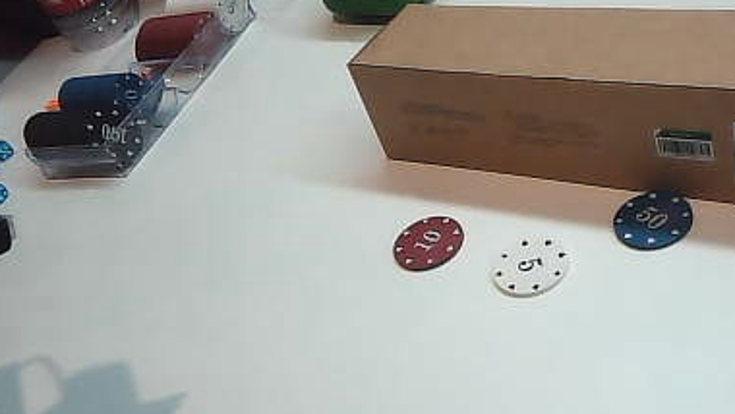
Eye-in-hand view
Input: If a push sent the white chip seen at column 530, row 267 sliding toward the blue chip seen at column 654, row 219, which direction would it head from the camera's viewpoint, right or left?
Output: Right.
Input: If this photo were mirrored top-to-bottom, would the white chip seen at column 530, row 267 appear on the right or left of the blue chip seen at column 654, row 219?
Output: Left.
